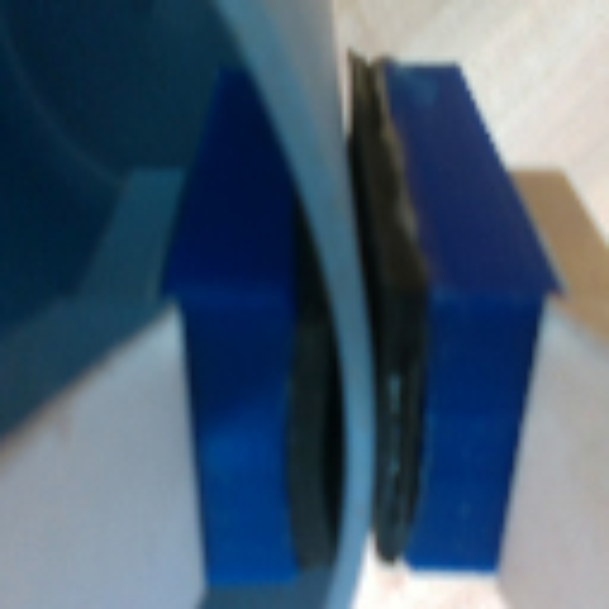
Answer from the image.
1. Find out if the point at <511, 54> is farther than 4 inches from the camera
yes
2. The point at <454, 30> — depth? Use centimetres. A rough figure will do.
27 centimetres
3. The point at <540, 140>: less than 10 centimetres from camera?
no
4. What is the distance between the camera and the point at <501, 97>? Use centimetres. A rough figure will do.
27 centimetres
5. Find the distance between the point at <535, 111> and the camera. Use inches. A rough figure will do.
11 inches
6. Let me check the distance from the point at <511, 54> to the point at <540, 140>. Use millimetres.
34 millimetres
